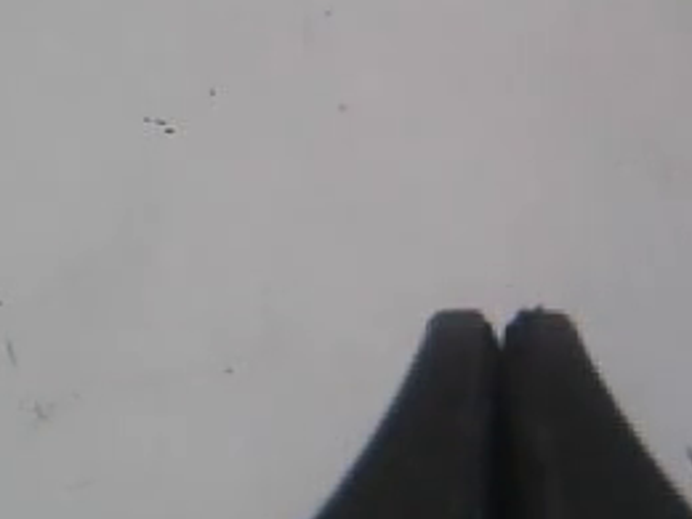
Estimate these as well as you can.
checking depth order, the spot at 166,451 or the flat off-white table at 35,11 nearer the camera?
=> It's the spot at 166,451.
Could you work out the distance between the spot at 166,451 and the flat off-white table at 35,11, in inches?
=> Roughly 5 inches.
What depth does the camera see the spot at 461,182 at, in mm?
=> It's roughly 314 millimetres from the lens.
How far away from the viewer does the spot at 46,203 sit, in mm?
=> Maybe 305 millimetres.
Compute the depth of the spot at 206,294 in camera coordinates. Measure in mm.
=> I'd estimate 291 millimetres.
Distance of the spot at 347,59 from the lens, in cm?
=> It's about 34 centimetres away.
